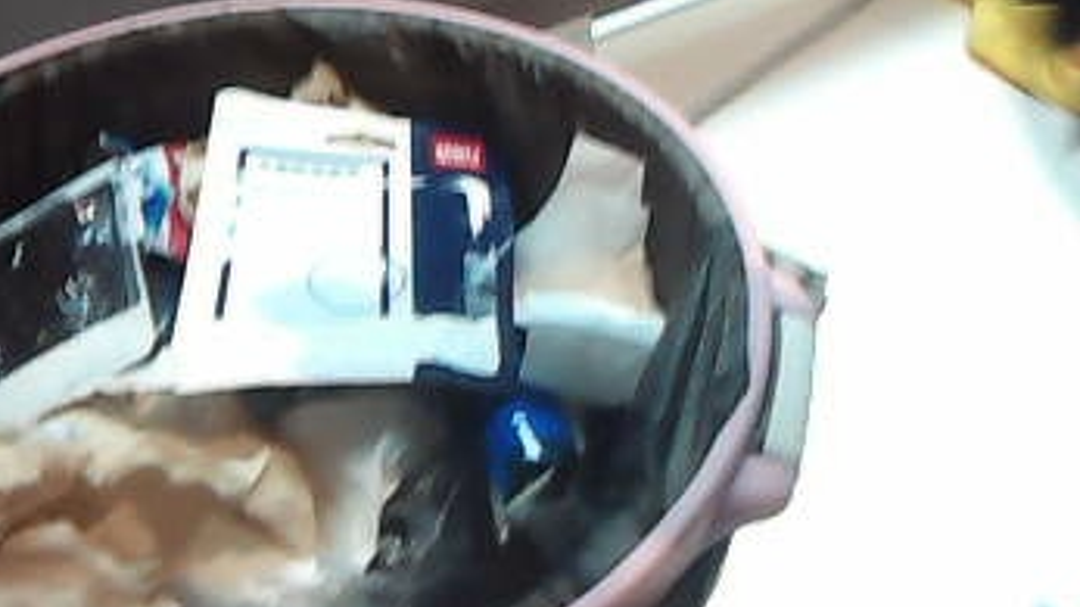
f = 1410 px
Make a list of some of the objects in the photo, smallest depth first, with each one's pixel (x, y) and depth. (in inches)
blue ball: [530, 440]; 13.2 in
white and blue package: [331, 244]; 14.6 in

